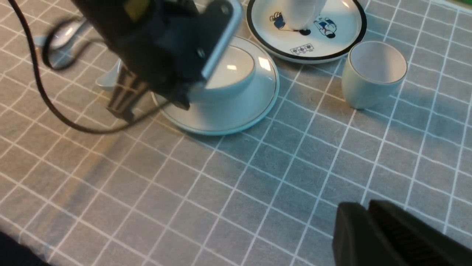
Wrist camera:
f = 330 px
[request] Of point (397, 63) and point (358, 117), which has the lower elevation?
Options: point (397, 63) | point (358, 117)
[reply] point (358, 117)
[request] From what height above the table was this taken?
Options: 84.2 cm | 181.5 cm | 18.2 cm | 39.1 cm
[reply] 39.1 cm
